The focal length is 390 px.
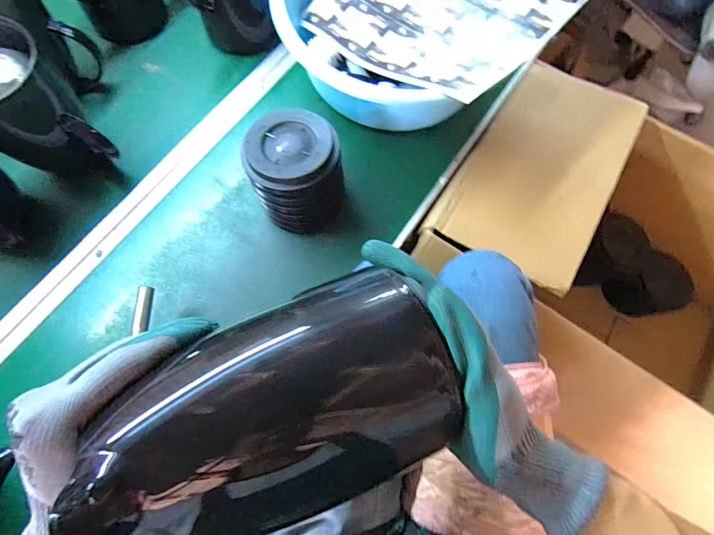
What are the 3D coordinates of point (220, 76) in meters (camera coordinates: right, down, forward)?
(-0.246, -0.343, 0.681)

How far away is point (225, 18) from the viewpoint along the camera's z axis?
61.4cm

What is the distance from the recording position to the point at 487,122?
641mm

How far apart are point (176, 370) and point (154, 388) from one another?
0.53 inches

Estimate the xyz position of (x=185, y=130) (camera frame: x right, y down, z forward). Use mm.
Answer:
(-284, -227, 628)

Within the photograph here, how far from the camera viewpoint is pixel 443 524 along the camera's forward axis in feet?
1.34

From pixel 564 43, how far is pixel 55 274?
148.9 cm

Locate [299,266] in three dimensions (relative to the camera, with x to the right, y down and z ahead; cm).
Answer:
(-8.7, -0.2, 57.3)

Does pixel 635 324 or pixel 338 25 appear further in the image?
pixel 635 324

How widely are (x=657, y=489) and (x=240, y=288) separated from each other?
2.316 feet

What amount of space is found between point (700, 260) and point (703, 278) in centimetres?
4.5

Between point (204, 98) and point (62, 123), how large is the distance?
239 mm

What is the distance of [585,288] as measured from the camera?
0.90m

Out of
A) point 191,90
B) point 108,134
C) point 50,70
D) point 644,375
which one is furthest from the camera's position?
point 191,90

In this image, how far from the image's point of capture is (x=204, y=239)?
22.16 inches

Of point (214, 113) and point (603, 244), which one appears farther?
point (603, 244)

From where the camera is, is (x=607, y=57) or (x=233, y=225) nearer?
(x=233, y=225)

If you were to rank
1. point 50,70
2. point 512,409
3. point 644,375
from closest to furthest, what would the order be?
point 512,409
point 50,70
point 644,375

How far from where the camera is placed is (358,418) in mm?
239

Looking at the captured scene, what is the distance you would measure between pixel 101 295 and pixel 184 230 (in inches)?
5.57

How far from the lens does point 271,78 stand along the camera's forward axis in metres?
0.65

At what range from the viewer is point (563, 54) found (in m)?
1.26

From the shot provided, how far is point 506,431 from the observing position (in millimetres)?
208
